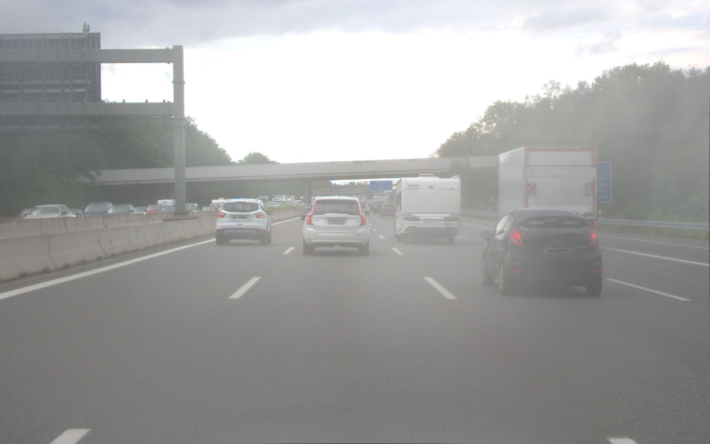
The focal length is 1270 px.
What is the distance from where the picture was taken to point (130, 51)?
69.0m

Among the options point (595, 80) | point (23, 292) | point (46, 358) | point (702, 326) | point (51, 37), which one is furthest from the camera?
point (51, 37)

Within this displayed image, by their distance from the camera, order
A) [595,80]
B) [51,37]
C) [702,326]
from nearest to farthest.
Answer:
[702,326] < [595,80] < [51,37]

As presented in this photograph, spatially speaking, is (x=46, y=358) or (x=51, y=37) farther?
(x=51, y=37)

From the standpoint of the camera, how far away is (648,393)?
10.4m

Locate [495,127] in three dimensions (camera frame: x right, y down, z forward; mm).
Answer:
(4800, -3008, 42610)

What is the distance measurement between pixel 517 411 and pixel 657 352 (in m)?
4.50

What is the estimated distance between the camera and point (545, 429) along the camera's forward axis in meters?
8.68

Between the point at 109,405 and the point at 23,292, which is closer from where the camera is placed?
the point at 109,405

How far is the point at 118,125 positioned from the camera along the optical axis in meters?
70.0

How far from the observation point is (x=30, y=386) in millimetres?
10367

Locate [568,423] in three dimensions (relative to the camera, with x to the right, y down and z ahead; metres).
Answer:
(1.53, 1.45, 8.97)

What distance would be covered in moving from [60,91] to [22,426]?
208 ft

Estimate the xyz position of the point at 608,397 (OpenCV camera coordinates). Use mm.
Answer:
(2030, 1419, 10033)

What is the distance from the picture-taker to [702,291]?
2280cm

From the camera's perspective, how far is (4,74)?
2769 inches

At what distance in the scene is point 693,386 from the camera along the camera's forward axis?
10.7m

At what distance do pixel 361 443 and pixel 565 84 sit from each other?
1402 inches

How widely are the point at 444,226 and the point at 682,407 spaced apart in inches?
1466

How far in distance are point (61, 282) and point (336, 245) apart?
12.7 metres

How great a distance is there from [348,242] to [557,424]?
26.3 meters

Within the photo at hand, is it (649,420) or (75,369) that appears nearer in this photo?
(649,420)

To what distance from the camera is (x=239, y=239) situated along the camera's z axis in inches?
1714
